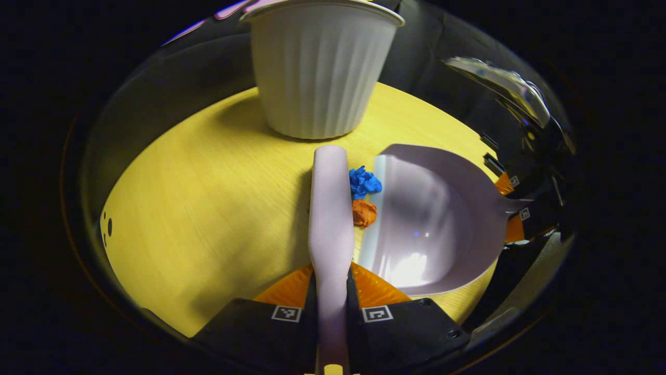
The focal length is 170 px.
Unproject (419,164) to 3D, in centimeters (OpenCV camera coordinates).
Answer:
(13.0, -4.4, 22.5)

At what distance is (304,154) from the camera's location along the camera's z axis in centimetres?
22.9

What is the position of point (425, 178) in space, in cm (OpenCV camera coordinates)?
(13.6, -2.0, 21.6)

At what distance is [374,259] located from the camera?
156mm

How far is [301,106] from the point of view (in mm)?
180

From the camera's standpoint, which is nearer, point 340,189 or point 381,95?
point 340,189

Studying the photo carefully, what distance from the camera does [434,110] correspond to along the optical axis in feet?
1.251

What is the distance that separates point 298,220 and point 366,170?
0.117 metres

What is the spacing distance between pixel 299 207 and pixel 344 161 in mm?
76

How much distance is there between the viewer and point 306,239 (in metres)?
0.164

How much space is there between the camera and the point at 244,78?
296mm

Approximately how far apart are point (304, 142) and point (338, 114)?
0.238 feet

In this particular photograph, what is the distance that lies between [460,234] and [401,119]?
286mm

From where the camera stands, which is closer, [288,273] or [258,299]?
[258,299]

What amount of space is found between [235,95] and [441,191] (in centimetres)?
52.9

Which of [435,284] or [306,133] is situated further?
[306,133]

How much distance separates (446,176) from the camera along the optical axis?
20.5 cm

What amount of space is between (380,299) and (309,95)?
0.745 feet

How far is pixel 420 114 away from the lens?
1.139 feet

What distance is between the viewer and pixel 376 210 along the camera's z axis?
0.172 m

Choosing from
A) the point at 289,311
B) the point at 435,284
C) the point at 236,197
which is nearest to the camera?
the point at 289,311

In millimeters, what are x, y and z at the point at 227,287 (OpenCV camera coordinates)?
(-111, 116, 120)

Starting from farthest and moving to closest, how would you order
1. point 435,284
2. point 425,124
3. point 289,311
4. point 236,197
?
point 425,124
point 236,197
point 435,284
point 289,311
